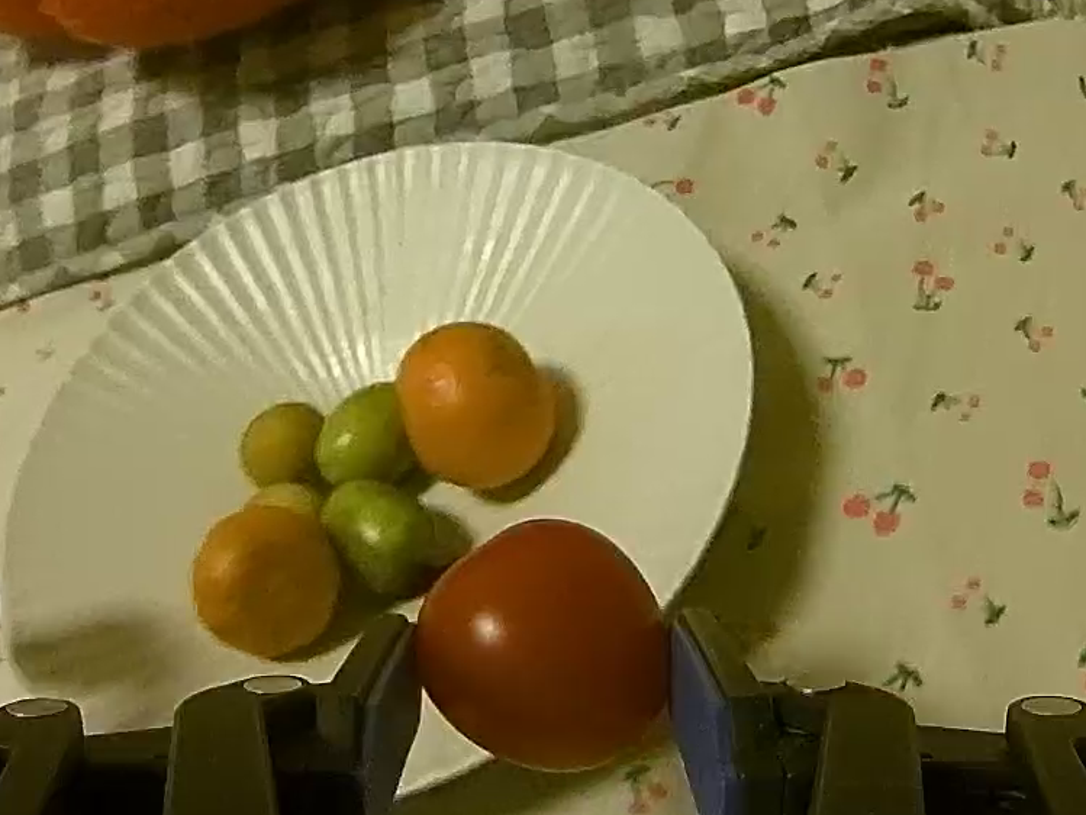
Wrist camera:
A helper must lay a rope straight from the camera to one object. Which requires the shortest rope, the orange fruit at (476, 405) or the red tomato at (541, 641)?
A) the orange fruit B) the red tomato
Answer:
B)
Adding atmospheric haze in post, where far objects fade toward gray, which of the red tomato at (541, 641) or the orange fruit at (476, 405) would fade more toward gray?
A) the orange fruit B) the red tomato
Answer:
A)
In a NumPy image array indexed as img[row, col] with row 0 at the top, is the row index of the orange fruit at (476, 405) smaller than that of the red tomato at (541, 641)?
A) no B) yes
Answer:
B)
